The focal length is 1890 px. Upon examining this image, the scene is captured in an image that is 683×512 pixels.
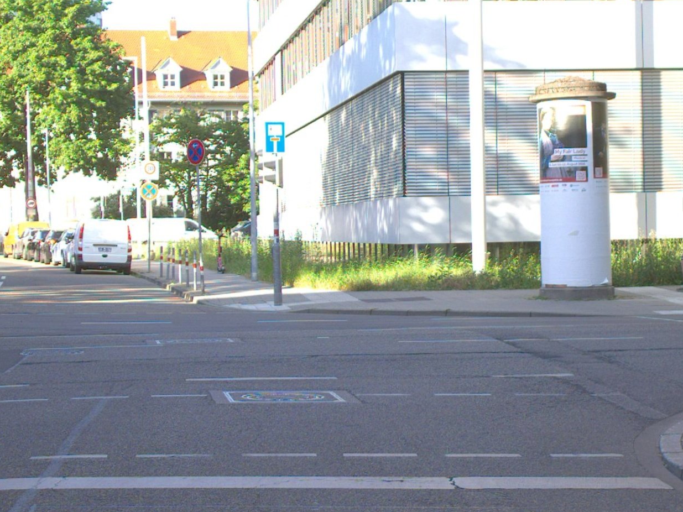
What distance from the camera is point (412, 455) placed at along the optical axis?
1290 cm

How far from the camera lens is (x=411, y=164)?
48576 mm

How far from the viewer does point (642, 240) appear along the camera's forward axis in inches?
1656

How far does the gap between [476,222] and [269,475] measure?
3559 centimetres

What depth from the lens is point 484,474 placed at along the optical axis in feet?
39.2

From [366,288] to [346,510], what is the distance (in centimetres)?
3058

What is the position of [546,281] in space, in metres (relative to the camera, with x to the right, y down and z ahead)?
(4.33, 0.54, 40.06)

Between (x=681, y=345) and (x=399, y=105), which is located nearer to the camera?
(x=681, y=345)

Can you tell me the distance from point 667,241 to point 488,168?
7.34 metres

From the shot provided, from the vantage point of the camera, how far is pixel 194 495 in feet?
36.0

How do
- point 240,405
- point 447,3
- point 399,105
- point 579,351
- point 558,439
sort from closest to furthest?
point 558,439, point 240,405, point 579,351, point 447,3, point 399,105

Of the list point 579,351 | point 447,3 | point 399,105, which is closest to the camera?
point 579,351

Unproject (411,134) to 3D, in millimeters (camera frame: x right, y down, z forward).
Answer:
(1777, -3082, 48498)

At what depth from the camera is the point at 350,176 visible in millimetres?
61730

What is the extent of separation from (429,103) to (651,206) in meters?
6.16

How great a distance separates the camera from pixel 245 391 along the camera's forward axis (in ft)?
56.8

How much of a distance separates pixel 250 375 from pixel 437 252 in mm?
22679

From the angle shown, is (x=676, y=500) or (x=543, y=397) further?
(x=543, y=397)

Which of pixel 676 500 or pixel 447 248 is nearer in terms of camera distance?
pixel 676 500

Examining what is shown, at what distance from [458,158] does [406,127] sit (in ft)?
8.52

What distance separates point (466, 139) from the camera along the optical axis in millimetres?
47192

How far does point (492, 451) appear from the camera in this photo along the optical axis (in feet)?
43.2

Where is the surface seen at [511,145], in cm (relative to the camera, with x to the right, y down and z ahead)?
(425, -274, 4730)
